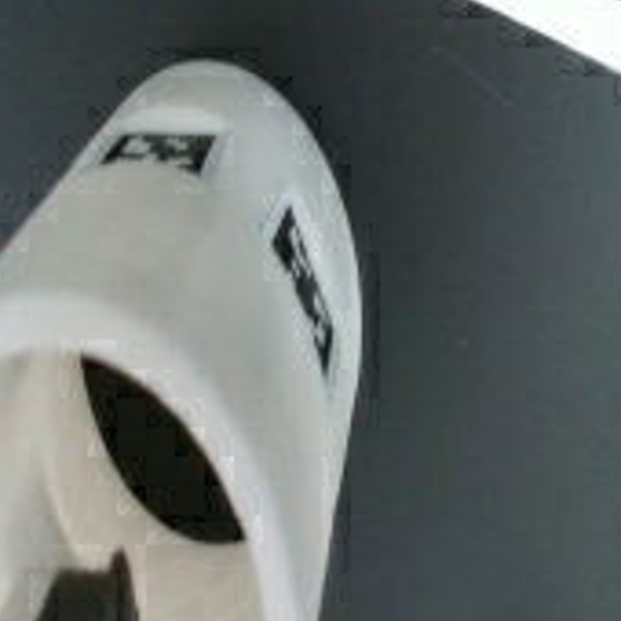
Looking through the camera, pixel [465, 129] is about 17 centimetres away.
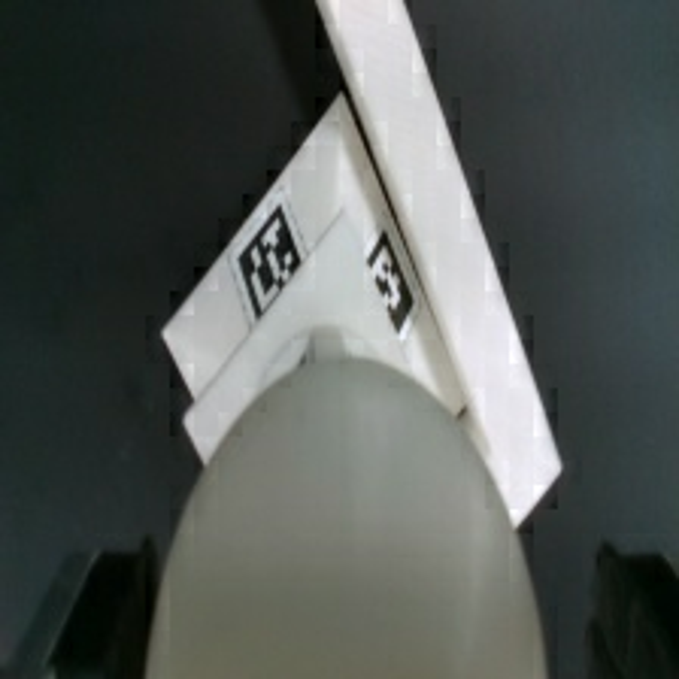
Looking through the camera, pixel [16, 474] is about 19 centimetres away.
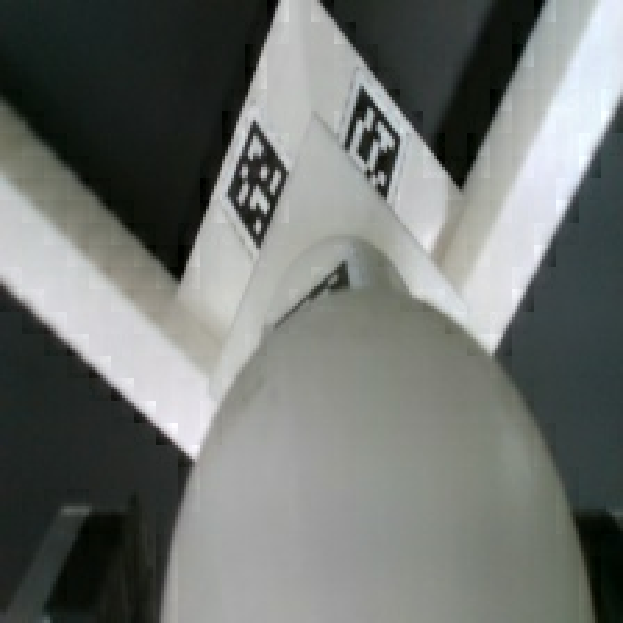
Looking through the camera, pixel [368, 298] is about 6 centimetres away.
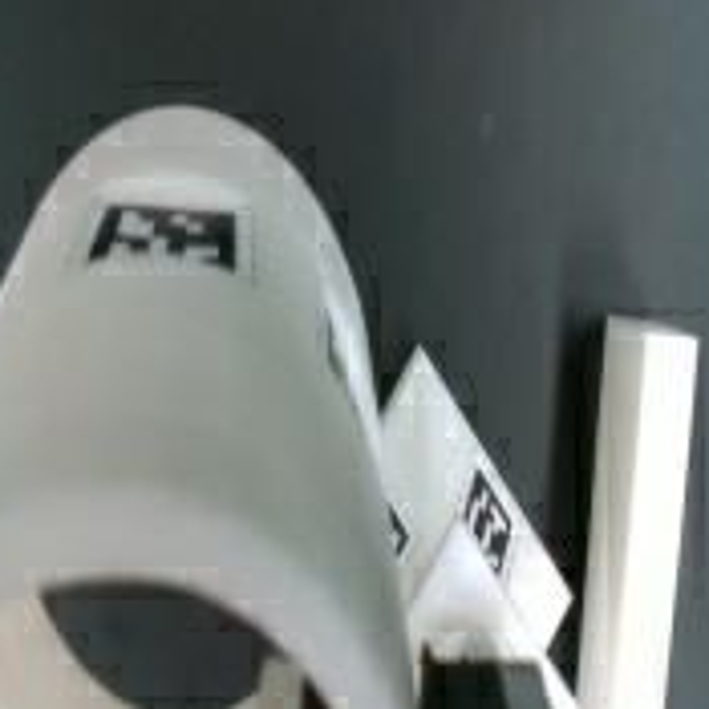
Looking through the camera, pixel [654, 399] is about 23 centimetres away.
